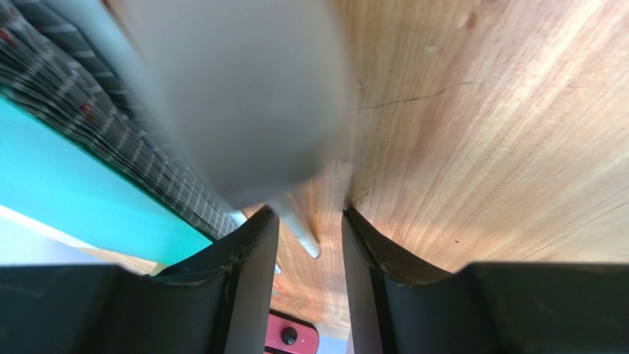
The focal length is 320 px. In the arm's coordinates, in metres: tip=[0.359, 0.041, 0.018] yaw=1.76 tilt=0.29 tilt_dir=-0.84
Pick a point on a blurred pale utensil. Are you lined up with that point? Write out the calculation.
Blurred pale utensil: pixel (243, 95)
Spot straight below the gripper: (311, 203)
Gap right in the picture ≈ -0.018 m
Gap up in the picture ≈ 0.073 m
Picture right, in the arm's axes = (cos(yaw), sin(yaw)) = (cos(1.76), sin(1.76)) = (-0.188, 0.982)
Picture up, in the arm's axes = (-sin(yaw), cos(yaw)) = (-0.982, -0.188)
Move = gap right · picture right + gap up · picture up = -0.018 · (-0.188, 0.982) + 0.073 · (-0.982, -0.188) = (-0.068, -0.031) m
Goal = tip + move = (0.359, 0.041) + (-0.068, -0.031) = (0.291, 0.010) m
Length of the move = √((-0.068)² + (-0.031)²) = 0.075 m
Lined up (within 0.02 m)? 0.075 ≥ 0.02, so no
